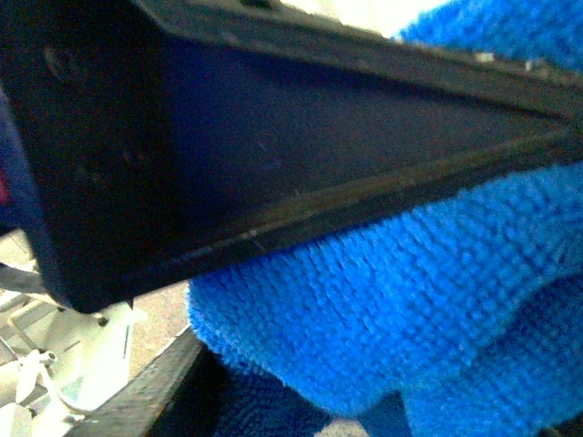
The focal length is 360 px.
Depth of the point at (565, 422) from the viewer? approx. 5.9 centimeters
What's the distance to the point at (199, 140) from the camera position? approx. 6.2 centimeters
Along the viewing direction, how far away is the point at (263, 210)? approx. 6.2 centimeters
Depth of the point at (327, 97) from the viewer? approx. 5.7 centimeters
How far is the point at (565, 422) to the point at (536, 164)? approx. 4.3 centimeters
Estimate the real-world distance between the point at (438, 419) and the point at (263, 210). approx. 4.7 centimeters
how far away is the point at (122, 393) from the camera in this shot approx. 6.2 centimeters
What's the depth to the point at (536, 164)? approx. 5.5 centimeters
